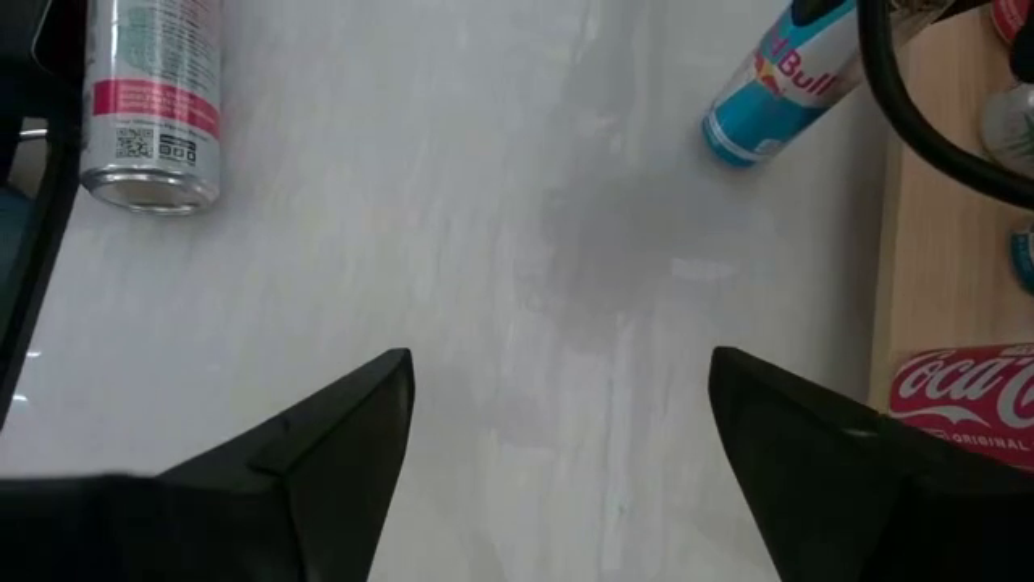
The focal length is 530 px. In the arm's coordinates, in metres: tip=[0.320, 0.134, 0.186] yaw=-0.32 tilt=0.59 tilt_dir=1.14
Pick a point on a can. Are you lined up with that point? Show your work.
Can: pixel (773, 84)
Going straight down, the gripper lands at: (506, 403)
Offset right in the image: about 0.131 m
Offset up in the image: about 0.158 m
Image right, in the arm's axes = (cos(yaw), sin(yaw)) = (cos(-0.32), sin(-0.32)) = (0.949, -0.315)
Image up, in the arm's axes = (-sin(yaw), cos(yaw)) = (0.315, 0.949)
Move = offset right * image right + offset up * image up = 0.131 * (0.949, -0.315) + 0.158 * (0.315, 0.949) = (0.174, 0.109) m
Target = tip + move = (0.320, 0.134) + (0.174, 0.109) = (0.494, 0.243) m
Distance to move = sqrt(0.174^2 + 0.109^2) = 0.205 m
Lined up (within 0.02 m)? 0.205 >= 0.02, so no
